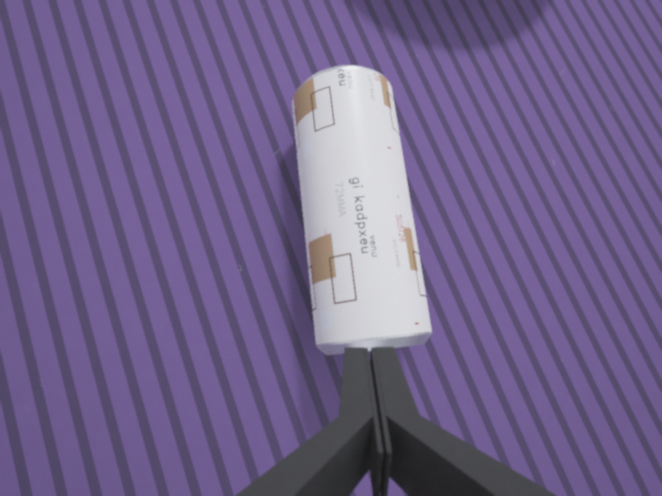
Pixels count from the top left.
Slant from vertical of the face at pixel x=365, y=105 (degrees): 80 deg
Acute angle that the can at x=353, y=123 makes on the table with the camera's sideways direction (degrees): 84 deg
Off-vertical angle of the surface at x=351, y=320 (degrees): 58 deg
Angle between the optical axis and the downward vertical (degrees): 17 deg
